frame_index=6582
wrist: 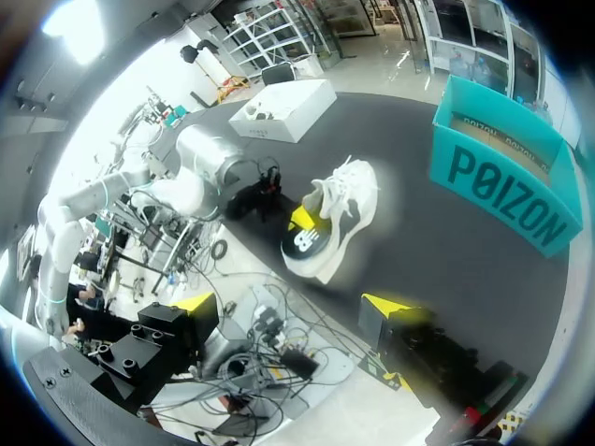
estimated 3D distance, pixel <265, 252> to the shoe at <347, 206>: 9.2in
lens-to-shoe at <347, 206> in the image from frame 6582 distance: 14.3in
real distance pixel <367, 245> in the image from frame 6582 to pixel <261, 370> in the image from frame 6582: 38.9in
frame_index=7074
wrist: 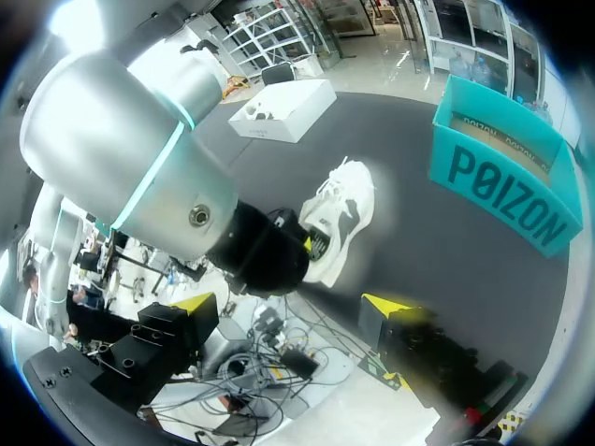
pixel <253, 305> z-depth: 46.3in
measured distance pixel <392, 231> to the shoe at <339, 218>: 4.9in
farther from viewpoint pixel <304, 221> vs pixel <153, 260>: Pixel <153, 260>
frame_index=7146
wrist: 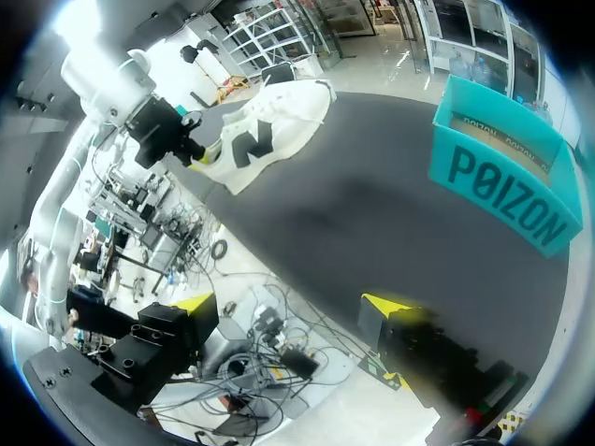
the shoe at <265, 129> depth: 11.6in
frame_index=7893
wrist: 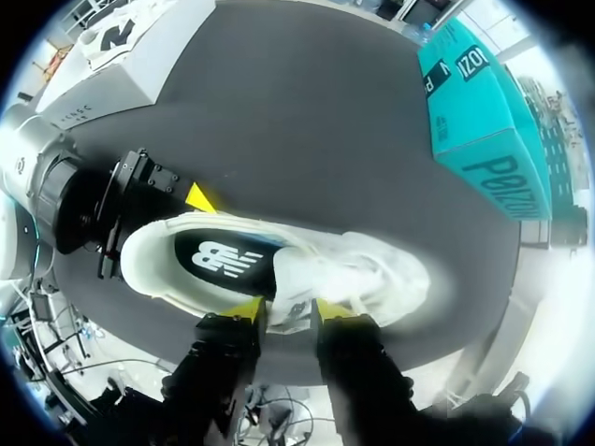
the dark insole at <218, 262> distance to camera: 6.3in
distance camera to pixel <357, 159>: 8.8in
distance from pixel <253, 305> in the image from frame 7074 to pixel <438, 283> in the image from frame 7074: 44.3in
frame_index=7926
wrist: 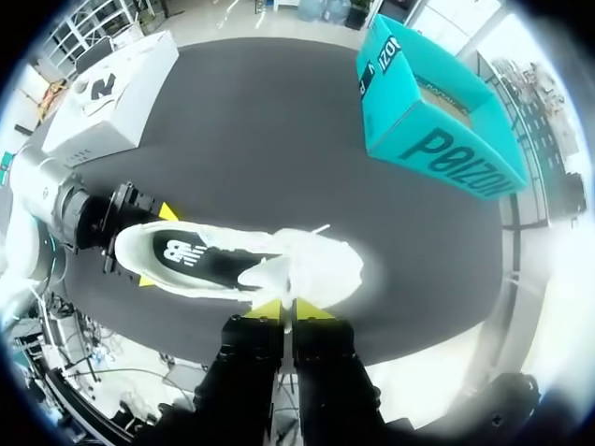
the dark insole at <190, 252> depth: 8.5in
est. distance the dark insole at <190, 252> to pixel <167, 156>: 7.1in
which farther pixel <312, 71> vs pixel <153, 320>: Pixel <312, 71>
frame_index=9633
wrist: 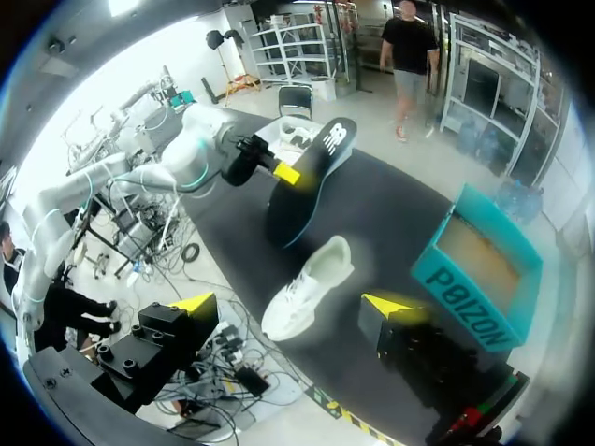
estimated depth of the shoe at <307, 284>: 14.2in
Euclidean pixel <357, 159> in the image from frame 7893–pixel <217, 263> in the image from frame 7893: 7.6in
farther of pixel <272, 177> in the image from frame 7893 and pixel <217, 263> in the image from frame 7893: Pixel <272, 177> in the image from frame 7893
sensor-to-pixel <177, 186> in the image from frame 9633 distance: 18.1in
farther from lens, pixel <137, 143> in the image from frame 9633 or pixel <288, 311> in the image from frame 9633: Pixel <137, 143> in the image from frame 9633
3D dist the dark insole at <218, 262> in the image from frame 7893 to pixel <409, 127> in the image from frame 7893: 12.0in
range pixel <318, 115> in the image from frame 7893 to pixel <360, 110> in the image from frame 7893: 2.4in
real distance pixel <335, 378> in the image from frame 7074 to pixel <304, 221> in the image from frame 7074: 35.9in
